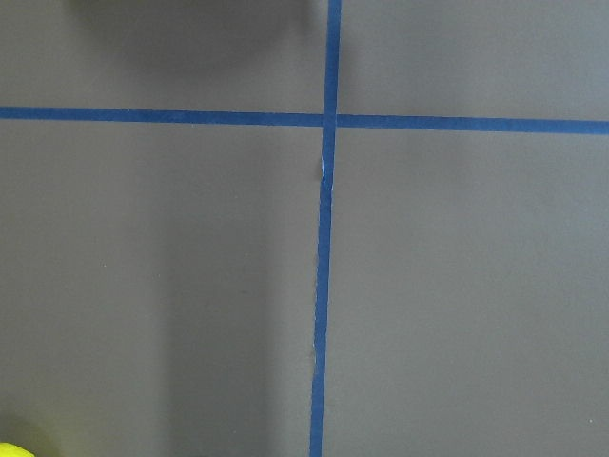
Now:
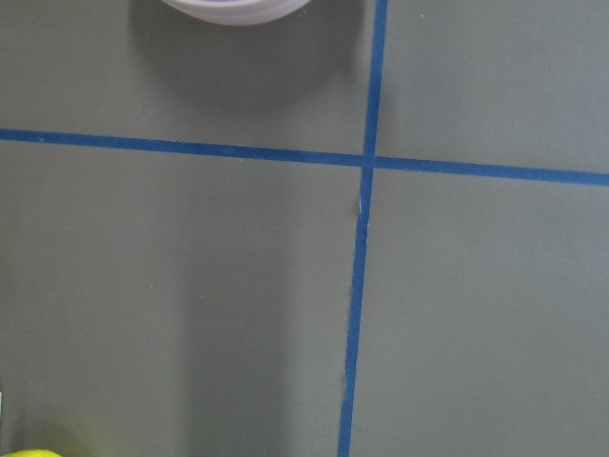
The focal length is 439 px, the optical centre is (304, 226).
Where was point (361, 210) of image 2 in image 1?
[324, 174]
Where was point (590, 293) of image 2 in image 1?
[571, 251]
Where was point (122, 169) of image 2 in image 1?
[66, 142]
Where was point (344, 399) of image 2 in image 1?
[316, 374]
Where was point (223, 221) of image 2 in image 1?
[177, 192]
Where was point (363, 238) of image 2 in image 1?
[328, 203]
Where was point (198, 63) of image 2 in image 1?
[140, 21]
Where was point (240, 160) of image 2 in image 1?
[191, 126]
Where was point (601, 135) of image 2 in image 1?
[580, 79]
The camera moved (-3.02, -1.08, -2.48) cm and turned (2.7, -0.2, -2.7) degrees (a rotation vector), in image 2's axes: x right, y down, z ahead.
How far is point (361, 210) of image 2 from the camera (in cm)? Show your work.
Same point in image 1: (324, 174)
Lens distortion: small
Corrected for the turn = (324, 174) rotated by (-2.7, 0.2, 2.7) degrees = (327, 196)
Disparity in x = 327 - 361 = -34 px
Pixels from centre = 327 - 304 = 23 px
Depth = (focal length * move right - pixels from centre * move ahead) / disparity = (439 * (-3.02) - 23 * (-2.48)) / (-34) = (-1325.78 - (-57.04)) / (-34) = -1268.74 / (-34) = 37.3 cm
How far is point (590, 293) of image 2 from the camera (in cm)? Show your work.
Same point in image 1: (571, 251)
Lens distortion: small
Corrected for the turn = (571, 251) rotated by (-2.7, 0.2, 2.7) degrees = (572, 285)
Disparity in x = 572 - 590 = -18 px
Pixels from centre = 572 - 304 = 268 px
Depth = (focal length * move right - pixels from centre * move ahead) / disparity = (439 * (-3.02) - 268 * (-2.48)) / (-18) = (-1325.78 - (-664.64)) / (-18) = -661.14 / (-18) = 36.7 cm
